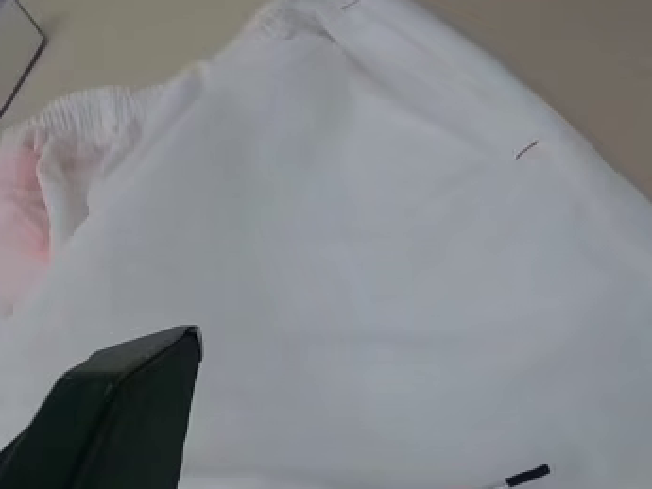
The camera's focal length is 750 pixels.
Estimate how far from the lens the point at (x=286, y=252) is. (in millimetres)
approx. 278 millimetres

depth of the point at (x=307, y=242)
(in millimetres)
approx. 277 millimetres

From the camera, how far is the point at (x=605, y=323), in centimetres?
approx. 21.6 centimetres

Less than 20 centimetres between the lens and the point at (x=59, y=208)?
no

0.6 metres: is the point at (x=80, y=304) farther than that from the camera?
no

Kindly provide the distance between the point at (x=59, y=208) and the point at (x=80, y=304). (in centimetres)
approx. 6.9 centimetres

